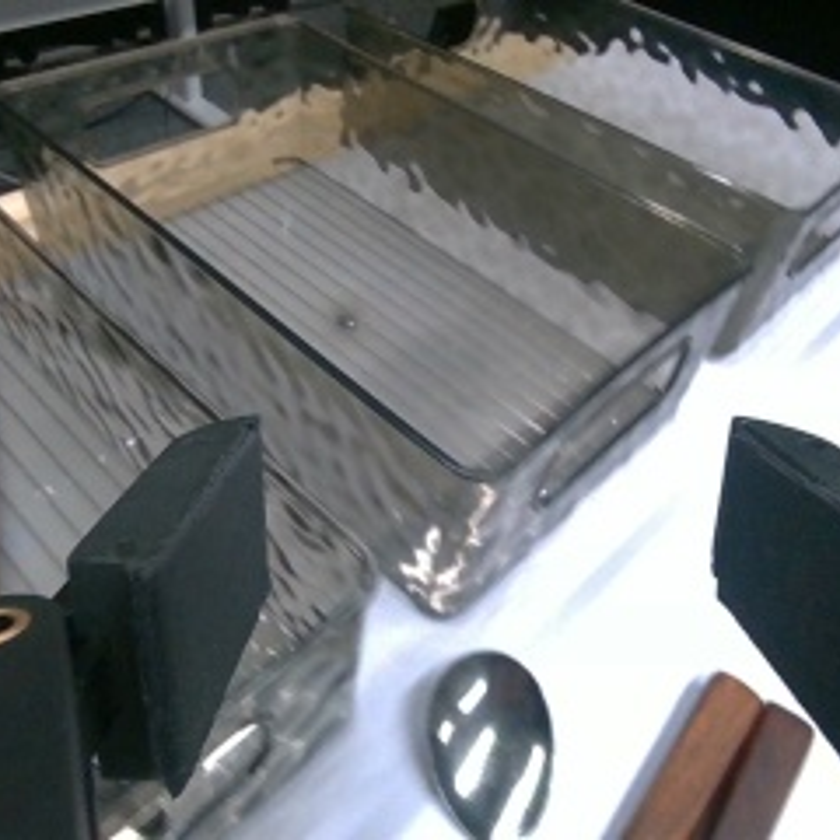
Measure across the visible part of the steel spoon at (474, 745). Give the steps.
Actual size ~ 3.4 cm
Endpoints: (432, 745), (551, 745)
Size in the image = 551 - 432 = 119 px
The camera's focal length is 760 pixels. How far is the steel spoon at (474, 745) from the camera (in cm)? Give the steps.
Distance from the camera = focal length * actual size / size in the image = 760 * 3.4 / 119 = 21.7 cm
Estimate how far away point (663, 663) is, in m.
0.243
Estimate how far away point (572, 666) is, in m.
0.239
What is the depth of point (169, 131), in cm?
36.1
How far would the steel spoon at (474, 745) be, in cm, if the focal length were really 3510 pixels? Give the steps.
Distance from the camera = focal length * actual size / size in the image = 3510 * 3.4 / 119 = 100.3 cm
